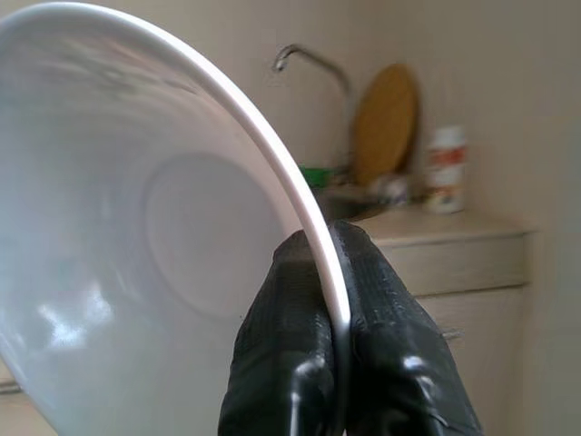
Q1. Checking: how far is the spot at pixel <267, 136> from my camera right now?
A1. 6.0 centimetres.

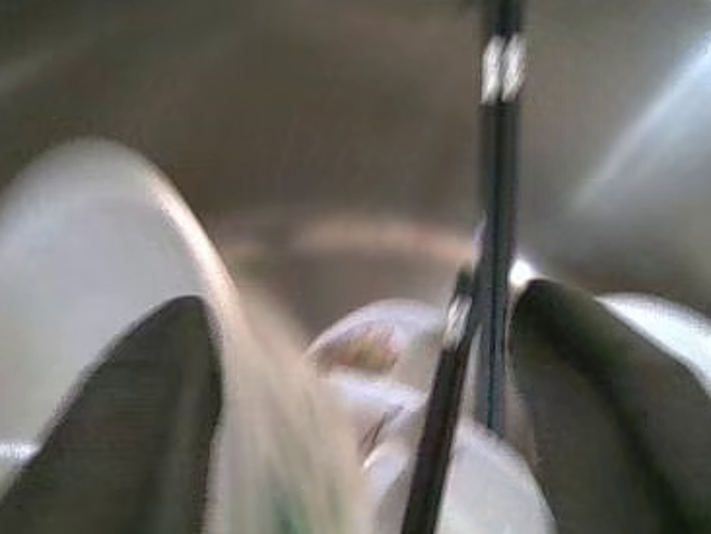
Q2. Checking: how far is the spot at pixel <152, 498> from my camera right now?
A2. 6.6 centimetres.

